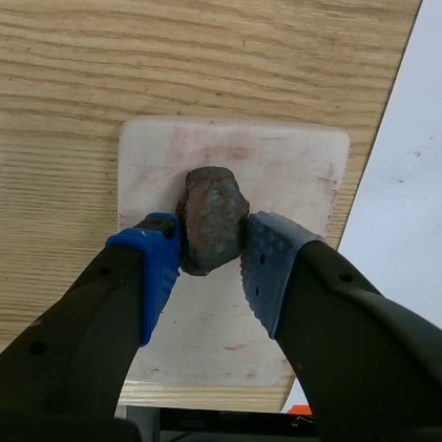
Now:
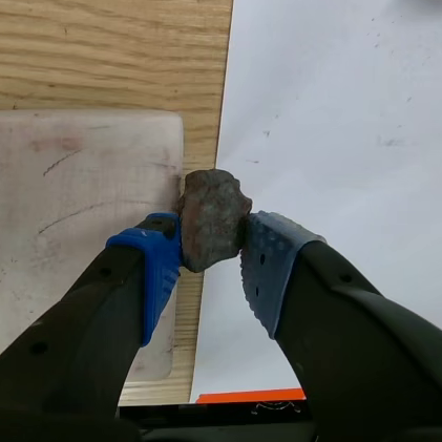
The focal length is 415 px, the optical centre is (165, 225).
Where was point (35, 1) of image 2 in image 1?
[221, 12]
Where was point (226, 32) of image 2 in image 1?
[400, 51]
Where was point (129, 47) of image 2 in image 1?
[302, 62]
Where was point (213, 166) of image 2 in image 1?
[357, 182]
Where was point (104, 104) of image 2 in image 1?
[265, 115]
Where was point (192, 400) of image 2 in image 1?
[284, 410]
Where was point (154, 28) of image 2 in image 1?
[331, 45]
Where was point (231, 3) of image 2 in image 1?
[412, 24]
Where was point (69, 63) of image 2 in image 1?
[241, 73]
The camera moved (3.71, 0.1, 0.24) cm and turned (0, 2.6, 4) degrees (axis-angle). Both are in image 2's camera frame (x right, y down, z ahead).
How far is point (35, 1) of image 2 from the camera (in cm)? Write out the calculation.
Same point in image 1: (221, 12)
Lens distortion: small
Corrected for the turn = (221, 12) rotated by (0, -2.6, -4) degrees = (187, 10)
Disparity in x = 187 - 35 = 152 px
Pixels from centre = 187 - 165 = 22 px
Depth = (focal length × move right - pixels from centre × move ahead) / disparity = (415 × 3.71 - 22 × 0.24) / 152 = (1539.65 - 5.28) / 152 = 1534.37 / 152 = 10.1 cm
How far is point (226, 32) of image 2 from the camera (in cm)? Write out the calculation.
Same point in image 1: (400, 51)
Lens distortion: small
Corrected for the turn = (400, 51) rotated by (0, -2.6, -4) degrees = (363, 40)
Disparity in x = 363 - 226 = 137 px
Pixels from centre = 363 - 165 = 198 px
Depth = (focal length × move right - pixels from centre × move ahead) / disparity = (415 × 3.71 - 198 × 0.24) / 137 = (1539.65 - 47.52) / 137 = 1492.13 / 137 = 10.9 cm
